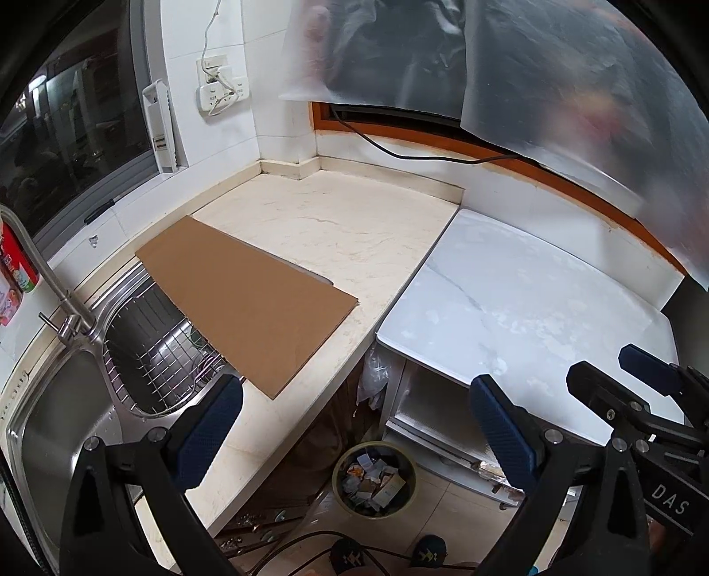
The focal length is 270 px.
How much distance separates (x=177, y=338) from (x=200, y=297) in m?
0.175

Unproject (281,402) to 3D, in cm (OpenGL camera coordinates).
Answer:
(-7.6, -10.8, -26.3)

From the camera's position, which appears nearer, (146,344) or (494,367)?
(494,367)

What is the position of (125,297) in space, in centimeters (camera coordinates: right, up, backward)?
(-44.4, 0.2, -39.3)

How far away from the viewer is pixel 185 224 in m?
0.508

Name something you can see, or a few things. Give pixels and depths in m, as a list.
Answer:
- bin (374, 478): 0.711 m
- sink rack (163, 354): 0.425 m
- white tabletop (531, 301): 0.352 m
- counter (337, 221): 0.488 m

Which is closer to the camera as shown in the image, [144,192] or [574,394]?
[574,394]

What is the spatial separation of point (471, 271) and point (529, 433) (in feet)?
1.193

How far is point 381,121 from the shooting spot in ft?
1.672

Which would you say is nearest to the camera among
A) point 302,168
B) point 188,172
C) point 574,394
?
point 574,394

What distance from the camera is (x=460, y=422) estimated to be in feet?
1.377

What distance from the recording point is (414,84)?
36.7 centimetres

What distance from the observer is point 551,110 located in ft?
0.818

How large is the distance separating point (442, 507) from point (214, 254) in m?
0.992

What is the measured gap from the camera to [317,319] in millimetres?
325

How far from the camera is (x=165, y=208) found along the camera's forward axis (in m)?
0.500

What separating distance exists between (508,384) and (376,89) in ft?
1.720

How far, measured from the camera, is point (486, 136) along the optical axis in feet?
1.071
